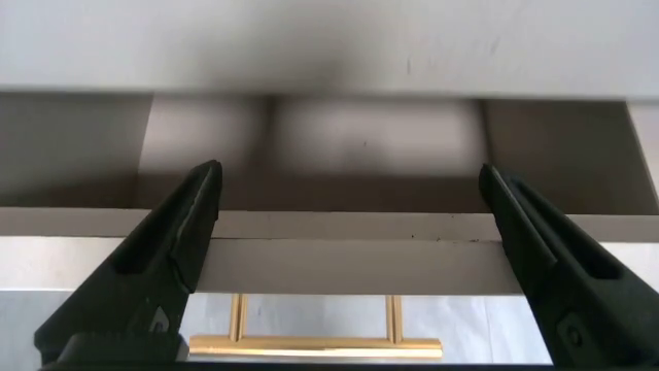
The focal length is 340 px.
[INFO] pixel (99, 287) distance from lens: 0.072 meters.
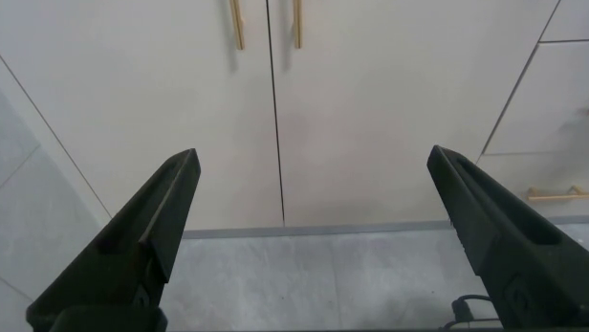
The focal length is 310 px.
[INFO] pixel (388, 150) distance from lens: 0.597 meters.
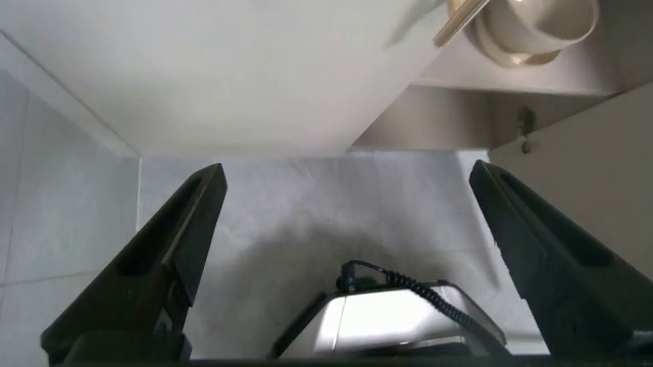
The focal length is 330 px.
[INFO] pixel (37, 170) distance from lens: 0.373 meters.
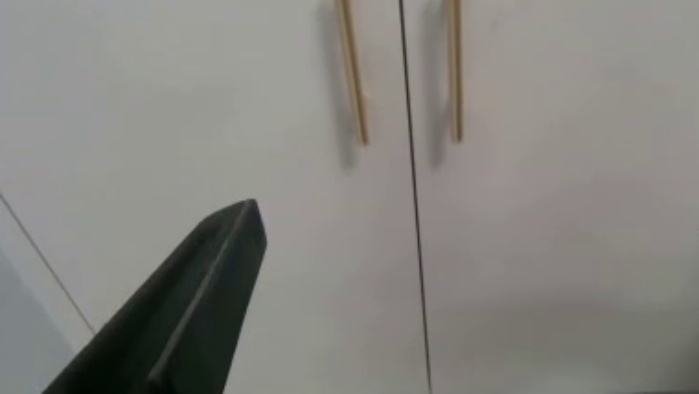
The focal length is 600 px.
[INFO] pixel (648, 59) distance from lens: 0.466 meters.
